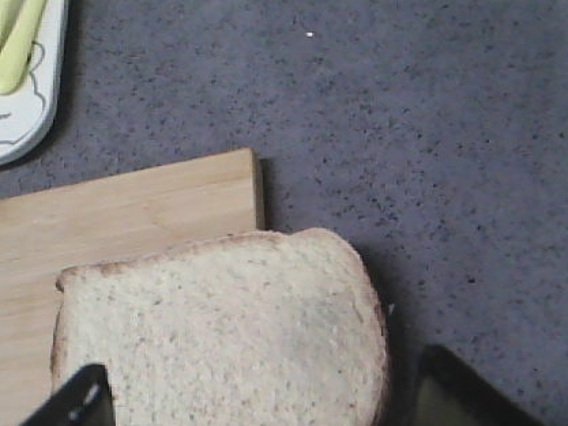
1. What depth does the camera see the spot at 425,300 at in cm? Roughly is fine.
29cm.
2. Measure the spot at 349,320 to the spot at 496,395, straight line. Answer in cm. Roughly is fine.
16cm.
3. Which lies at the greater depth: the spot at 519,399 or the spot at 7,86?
The spot at 7,86.
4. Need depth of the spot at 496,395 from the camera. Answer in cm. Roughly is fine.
10cm.
